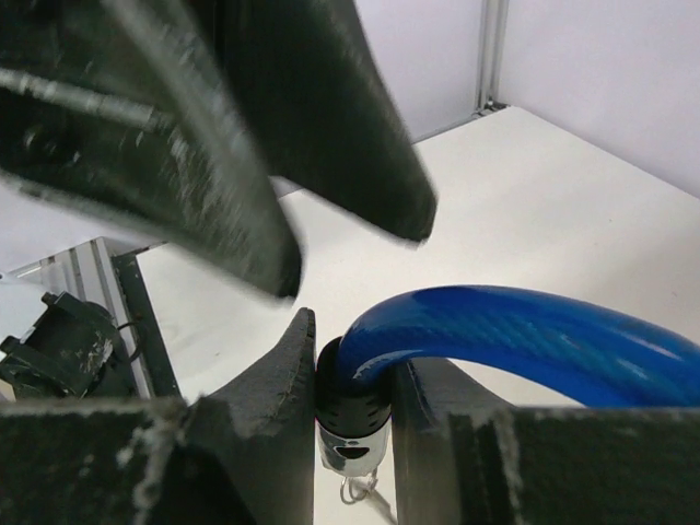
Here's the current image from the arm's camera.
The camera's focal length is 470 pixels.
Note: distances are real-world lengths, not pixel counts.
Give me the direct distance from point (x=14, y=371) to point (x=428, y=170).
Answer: 585 millimeters.
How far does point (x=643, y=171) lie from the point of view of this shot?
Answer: 691 millimeters.
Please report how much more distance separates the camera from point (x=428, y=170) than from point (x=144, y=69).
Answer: 658 millimeters.
